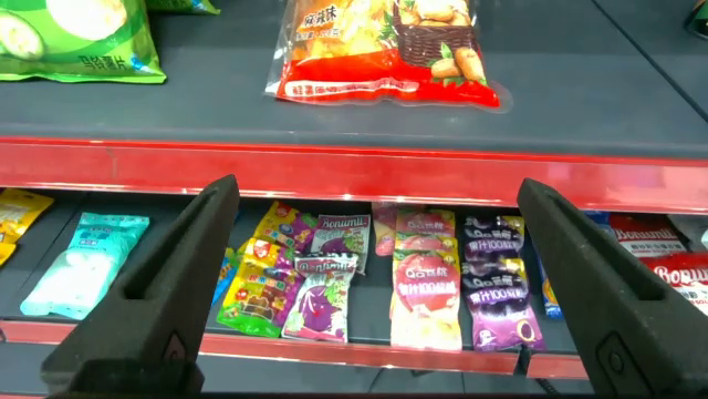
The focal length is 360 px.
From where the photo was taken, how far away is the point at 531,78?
32.0cm

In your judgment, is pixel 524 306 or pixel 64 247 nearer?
pixel 524 306

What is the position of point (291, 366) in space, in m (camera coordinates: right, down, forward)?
(-0.157, 0.402, 0.918)

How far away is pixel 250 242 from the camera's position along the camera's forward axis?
66.3 centimetres

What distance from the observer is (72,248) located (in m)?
0.66

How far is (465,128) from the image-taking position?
27.1 cm

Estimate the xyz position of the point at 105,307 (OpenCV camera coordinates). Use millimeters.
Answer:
(-52, 21, 76)

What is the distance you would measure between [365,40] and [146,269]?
243mm

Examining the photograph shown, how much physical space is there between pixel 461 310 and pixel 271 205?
0.41 metres

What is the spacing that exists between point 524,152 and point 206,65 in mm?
289

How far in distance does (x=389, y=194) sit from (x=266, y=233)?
46.2 cm

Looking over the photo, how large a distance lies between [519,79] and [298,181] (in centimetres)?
21.4

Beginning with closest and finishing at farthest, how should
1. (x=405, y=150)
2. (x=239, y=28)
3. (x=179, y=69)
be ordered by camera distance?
(x=405, y=150), (x=179, y=69), (x=239, y=28)

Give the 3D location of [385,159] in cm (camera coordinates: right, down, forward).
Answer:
(2.3, -3.5, 26.4)

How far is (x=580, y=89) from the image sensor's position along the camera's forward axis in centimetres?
30.8

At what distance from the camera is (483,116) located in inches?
11.04

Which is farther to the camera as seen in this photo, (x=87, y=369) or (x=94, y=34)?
(x=94, y=34)

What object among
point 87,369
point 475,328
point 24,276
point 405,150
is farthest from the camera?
point 24,276

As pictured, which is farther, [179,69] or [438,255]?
[438,255]

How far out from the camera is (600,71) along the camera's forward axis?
32.7cm

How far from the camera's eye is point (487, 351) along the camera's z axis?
0.58 m

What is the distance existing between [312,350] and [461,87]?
469 mm

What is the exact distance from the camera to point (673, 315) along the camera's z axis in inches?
2.95
